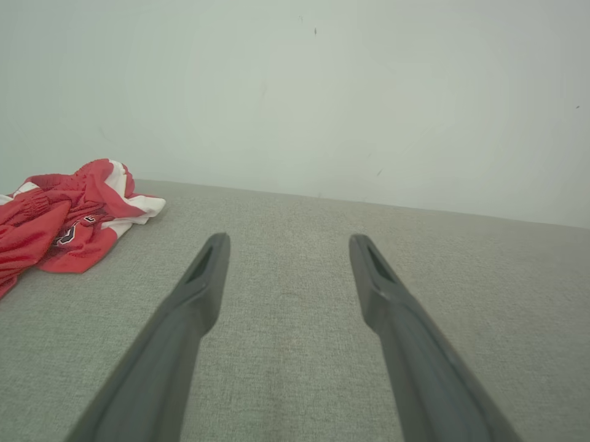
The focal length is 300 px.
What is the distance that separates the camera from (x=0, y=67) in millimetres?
523

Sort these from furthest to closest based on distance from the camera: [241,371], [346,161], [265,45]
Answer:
[346,161], [265,45], [241,371]

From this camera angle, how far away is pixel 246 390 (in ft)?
0.615

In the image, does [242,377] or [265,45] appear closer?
[242,377]

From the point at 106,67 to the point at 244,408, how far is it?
0.635 metres

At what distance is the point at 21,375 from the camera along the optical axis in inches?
6.80

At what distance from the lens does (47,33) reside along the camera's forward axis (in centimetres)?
50.7

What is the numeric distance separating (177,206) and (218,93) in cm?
30.0

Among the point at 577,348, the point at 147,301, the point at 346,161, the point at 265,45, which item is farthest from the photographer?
the point at 346,161

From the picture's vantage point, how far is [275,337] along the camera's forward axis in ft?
0.729

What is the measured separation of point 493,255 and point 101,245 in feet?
1.456

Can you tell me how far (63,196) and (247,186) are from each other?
0.392m

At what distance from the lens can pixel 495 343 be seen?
249 millimetres

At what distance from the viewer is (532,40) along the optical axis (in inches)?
22.22

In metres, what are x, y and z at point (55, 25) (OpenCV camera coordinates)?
(-0.433, -0.357, 0.504)

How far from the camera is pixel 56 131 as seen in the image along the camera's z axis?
1.905ft

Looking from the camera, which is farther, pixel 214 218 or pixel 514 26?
pixel 514 26

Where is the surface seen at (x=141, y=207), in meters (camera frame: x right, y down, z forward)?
(-0.164, -0.015, 0.309)

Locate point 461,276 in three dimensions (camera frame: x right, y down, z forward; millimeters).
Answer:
(179, 60, 322)

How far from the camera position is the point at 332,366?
0.209 meters

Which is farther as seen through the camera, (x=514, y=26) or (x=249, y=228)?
(x=514, y=26)

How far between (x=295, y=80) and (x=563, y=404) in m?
0.576

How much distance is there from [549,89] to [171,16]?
2.425ft
